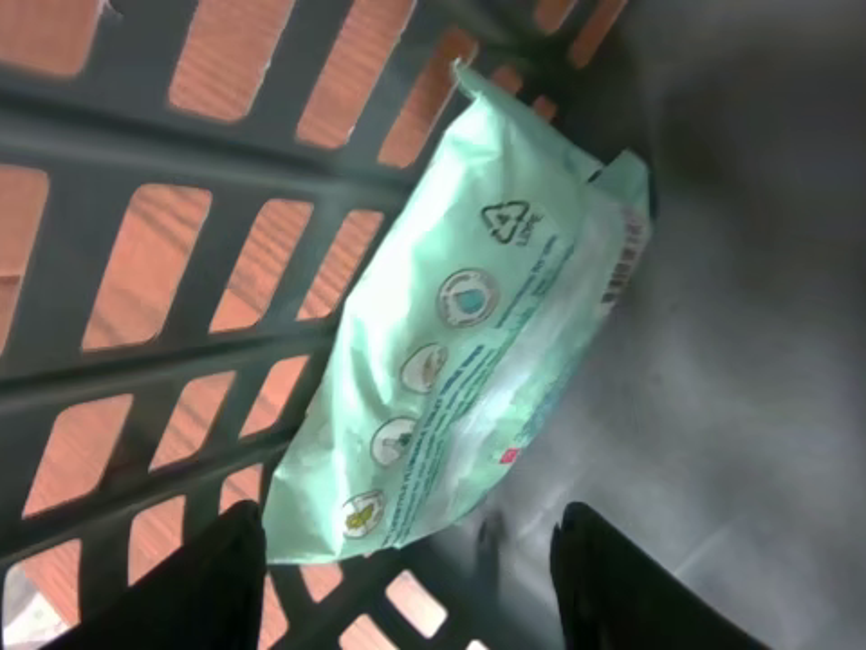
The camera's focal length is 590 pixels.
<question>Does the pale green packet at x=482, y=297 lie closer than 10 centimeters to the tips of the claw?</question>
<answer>Yep</answer>
